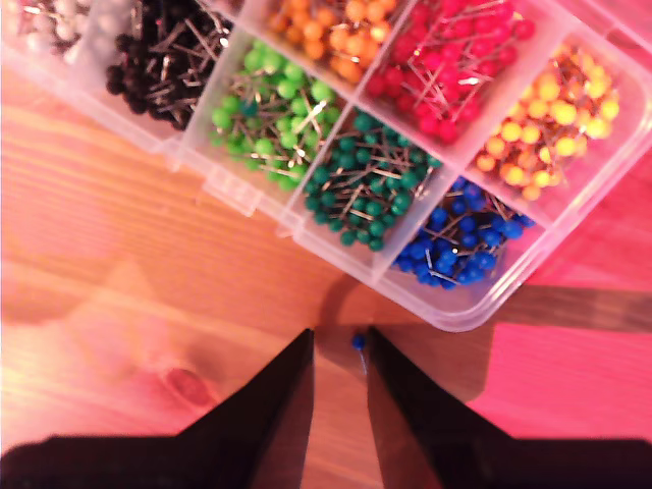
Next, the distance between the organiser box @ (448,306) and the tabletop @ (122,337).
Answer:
approx. 10 centimeters
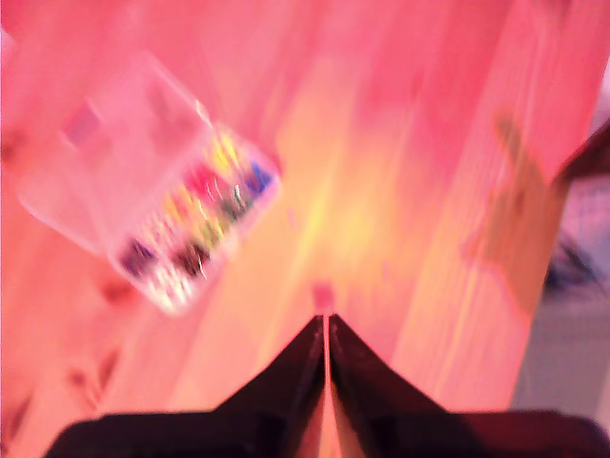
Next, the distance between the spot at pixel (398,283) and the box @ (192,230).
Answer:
approx. 16 centimeters
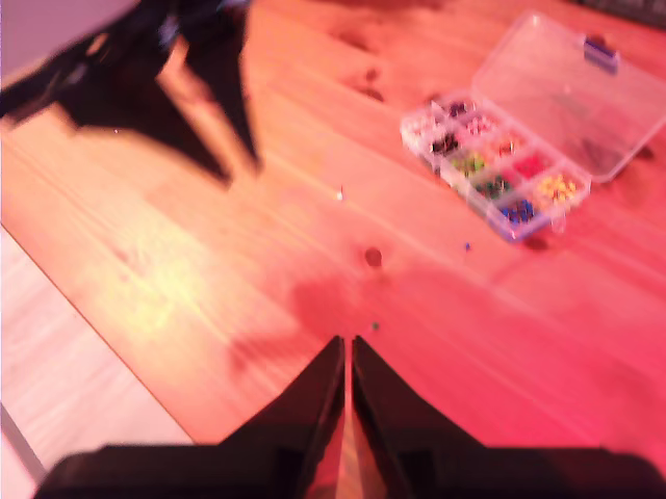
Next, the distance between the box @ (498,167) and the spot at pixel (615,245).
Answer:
approx. 9 centimeters
